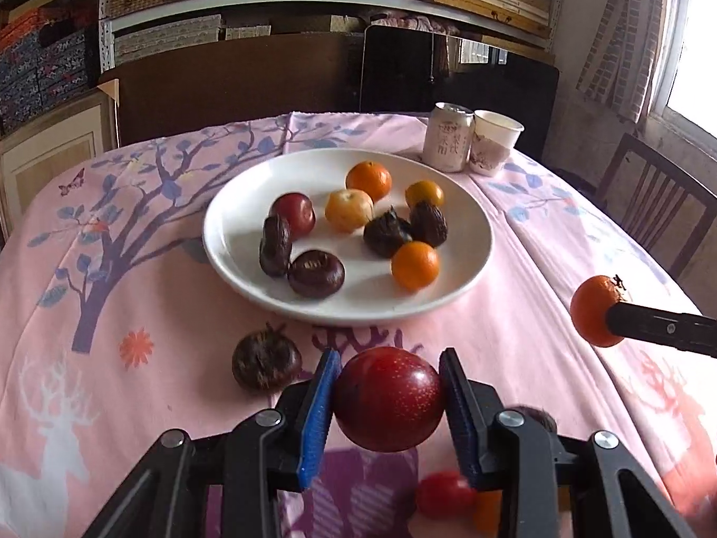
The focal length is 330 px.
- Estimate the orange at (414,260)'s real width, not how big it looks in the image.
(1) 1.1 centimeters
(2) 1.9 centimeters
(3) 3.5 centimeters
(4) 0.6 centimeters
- (3) 3.5 centimeters
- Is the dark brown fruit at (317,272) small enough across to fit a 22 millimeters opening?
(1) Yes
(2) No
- (2) No
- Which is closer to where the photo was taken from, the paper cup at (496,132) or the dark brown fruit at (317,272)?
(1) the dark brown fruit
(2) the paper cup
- (1) the dark brown fruit
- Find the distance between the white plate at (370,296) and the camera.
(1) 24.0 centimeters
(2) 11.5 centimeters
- (1) 24.0 centimeters
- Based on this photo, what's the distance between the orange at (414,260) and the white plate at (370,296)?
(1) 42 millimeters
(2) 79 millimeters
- (1) 42 millimeters
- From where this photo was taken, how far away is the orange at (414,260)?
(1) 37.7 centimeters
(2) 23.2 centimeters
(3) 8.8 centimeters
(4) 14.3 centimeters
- (2) 23.2 centimeters
